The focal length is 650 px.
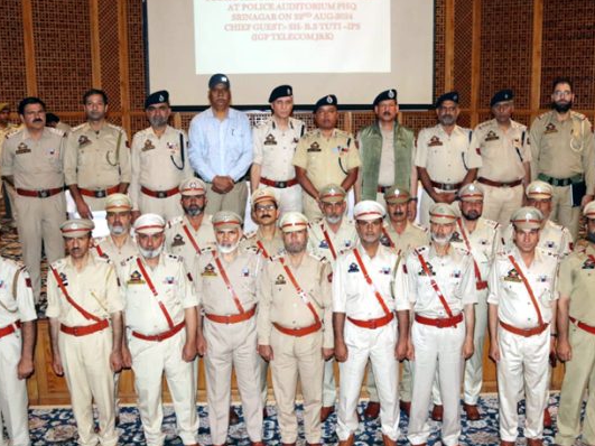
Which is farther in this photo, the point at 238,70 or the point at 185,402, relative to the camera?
the point at 238,70

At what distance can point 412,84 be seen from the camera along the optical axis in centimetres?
979

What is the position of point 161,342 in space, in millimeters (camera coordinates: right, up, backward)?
(-931, -821, -4538)

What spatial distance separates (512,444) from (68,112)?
8969 mm

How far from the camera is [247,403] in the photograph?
15.4 ft

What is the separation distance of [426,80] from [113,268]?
21.7 ft

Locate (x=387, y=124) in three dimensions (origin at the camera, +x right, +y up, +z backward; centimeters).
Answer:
(84, 91, -608)

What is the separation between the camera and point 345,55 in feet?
30.3

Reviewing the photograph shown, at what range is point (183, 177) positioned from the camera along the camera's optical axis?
6063 mm

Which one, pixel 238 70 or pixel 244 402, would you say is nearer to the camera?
pixel 244 402

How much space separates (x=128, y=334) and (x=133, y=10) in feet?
24.5

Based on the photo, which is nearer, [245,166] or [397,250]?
[397,250]

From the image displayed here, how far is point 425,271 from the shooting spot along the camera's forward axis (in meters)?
4.50

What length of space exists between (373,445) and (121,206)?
2559mm

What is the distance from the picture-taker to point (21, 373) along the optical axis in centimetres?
441

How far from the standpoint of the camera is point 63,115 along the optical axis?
11.0 meters

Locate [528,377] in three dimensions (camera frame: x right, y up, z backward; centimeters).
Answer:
(161, -108, -450)

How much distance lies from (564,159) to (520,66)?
488 cm

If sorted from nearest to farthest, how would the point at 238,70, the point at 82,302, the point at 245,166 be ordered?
the point at 82,302, the point at 245,166, the point at 238,70

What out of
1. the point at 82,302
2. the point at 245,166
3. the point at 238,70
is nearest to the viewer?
the point at 82,302

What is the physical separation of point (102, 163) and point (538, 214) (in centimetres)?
384

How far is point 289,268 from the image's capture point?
4.54m

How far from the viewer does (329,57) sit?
9.24 meters
